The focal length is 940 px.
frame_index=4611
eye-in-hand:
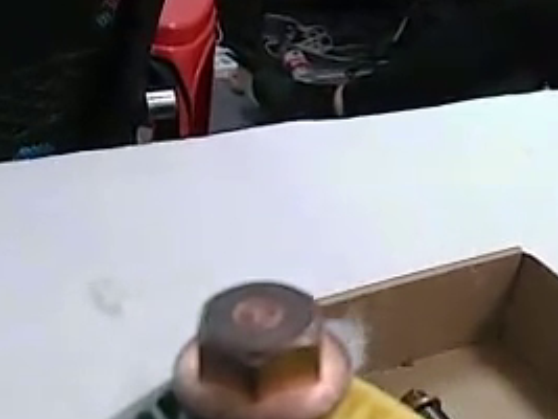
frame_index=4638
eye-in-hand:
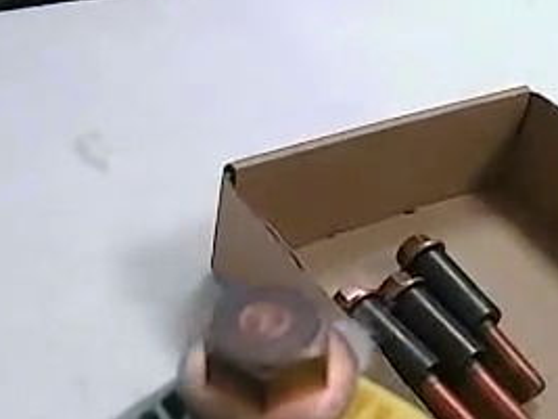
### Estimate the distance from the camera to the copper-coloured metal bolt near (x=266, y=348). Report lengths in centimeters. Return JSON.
{"estimate_cm": 11.0}

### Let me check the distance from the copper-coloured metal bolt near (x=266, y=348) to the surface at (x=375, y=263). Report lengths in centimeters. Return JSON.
{"estimate_cm": 26.5}

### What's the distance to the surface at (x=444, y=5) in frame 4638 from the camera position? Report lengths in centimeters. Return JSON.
{"estimate_cm": 55.6}

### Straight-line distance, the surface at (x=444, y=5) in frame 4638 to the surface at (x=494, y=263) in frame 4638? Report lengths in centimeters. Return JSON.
{"estimate_cm": 22.6}

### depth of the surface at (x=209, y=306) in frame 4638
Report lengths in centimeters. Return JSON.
{"estimate_cm": 34.6}

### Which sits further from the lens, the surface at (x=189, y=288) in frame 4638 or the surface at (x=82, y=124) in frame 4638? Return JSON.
{"estimate": "surface at (x=82, y=124) in frame 4638"}

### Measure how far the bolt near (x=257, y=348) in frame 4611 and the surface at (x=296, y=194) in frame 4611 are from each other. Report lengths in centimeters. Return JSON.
{"estimate_cm": 41.8}

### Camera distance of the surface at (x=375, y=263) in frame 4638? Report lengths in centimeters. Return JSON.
{"estimate_cm": 37.2}

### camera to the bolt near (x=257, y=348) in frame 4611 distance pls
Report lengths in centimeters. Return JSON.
{"estimate_cm": 10.8}

